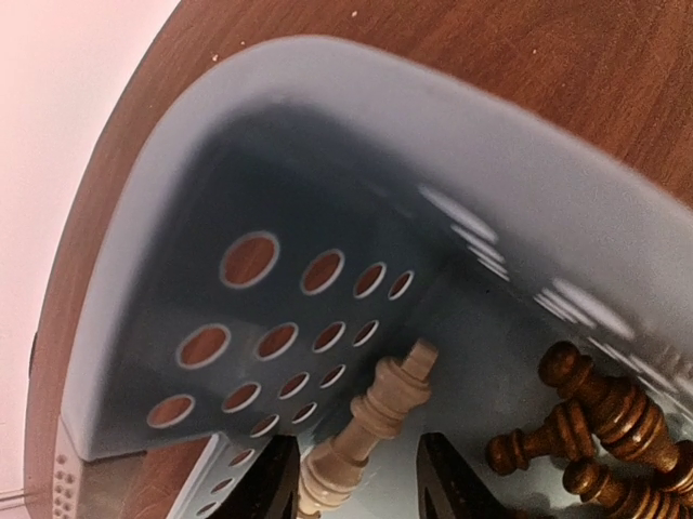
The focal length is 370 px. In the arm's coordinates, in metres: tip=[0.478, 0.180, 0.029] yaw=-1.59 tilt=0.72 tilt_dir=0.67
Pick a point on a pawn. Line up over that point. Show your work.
Pawn: at (564, 437)
Spot straight below the gripper: (365, 447)
Offset right in the image ≈ 0.055 m
Offset up in the image ≈ 0.002 m
Image right, in the arm's axes = (cos(yaw), sin(yaw)) = (cos(-1.59), sin(-1.59)) = (-0.019, -1.000)
Image up, in the arm's axes = (-sin(yaw), cos(yaw)) = (1.000, -0.019)
Move = offset right × image right + offset up × image up = 0.055 × (-0.019, -1.000) + 0.002 × (1.000, -0.019) = (0.001, -0.055) m
New position = tip + move = (0.478, 0.180) + (0.001, -0.055) = (0.479, 0.125) m
Length of the move = √(0.001² + (-0.055)²) = 0.055 m
Lined up already (within 0.02 m)? 0.055 ≥ 0.02, so no
